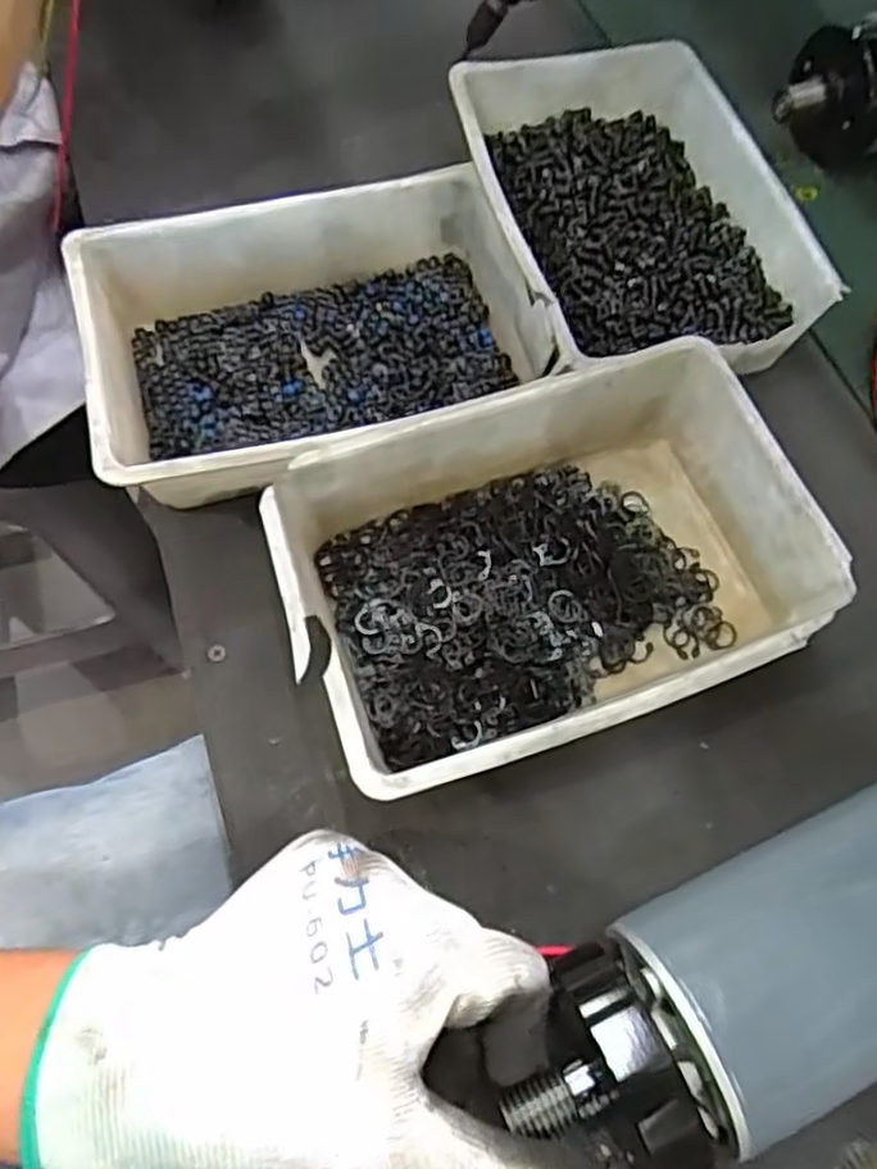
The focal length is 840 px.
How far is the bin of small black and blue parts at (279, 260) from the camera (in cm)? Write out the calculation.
Edge pixels: (85, 392), (547, 312)
True size ≈ 22.0 cm
Size in the image = √((547 − 85)² + (392 − 312)²) = 469 px
Distance = focal length × true size / size in the image = 840 × 22.0 / 469 = 39.4 cm
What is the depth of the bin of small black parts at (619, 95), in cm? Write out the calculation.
Edge pixels: (591, 52), (738, 375)
True size ≈ 18.5 cm
Size in the image = √((738 − 591)² + (375 − 52)²) = 355 px
Distance = focal length × true size / size in the image = 840 × 18.5 / 355 = 43.8 cm
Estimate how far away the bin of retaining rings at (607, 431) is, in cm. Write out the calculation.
Edge pixels: (294, 682), (822, 509)
True size ≈ 22.8 cm
Size in the image = √((822 − 294)² + (682 − 509)²) = 556 px
Distance = focal length × true size / size in the image = 840 × 22.8 / 556 = 34.4 cm
